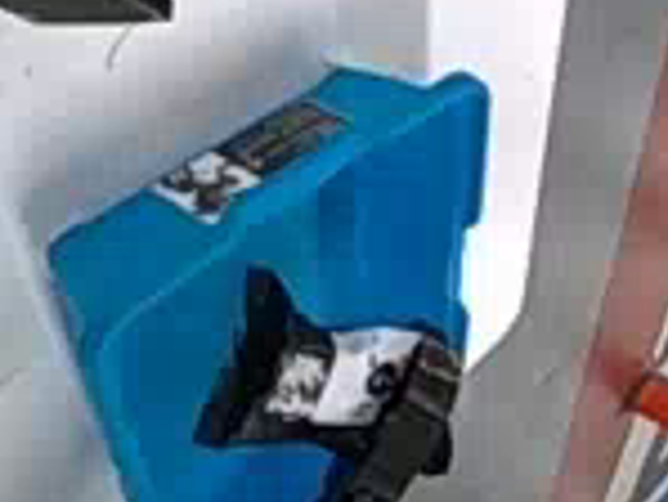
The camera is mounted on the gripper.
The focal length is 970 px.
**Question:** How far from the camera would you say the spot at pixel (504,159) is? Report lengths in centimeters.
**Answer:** Close to 72.0 centimeters.

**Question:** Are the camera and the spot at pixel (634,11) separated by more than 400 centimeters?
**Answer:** no

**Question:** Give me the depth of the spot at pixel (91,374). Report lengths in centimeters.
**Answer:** Maybe 40.0 centimeters.

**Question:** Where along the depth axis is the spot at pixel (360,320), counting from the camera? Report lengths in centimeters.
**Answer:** Estimated at 66.4 centimeters.

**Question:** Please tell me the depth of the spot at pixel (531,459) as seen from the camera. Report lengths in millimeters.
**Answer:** About 4208 millimeters.

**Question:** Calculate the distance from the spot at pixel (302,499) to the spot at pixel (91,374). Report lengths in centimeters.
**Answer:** About 31.7 centimeters, straight-line.

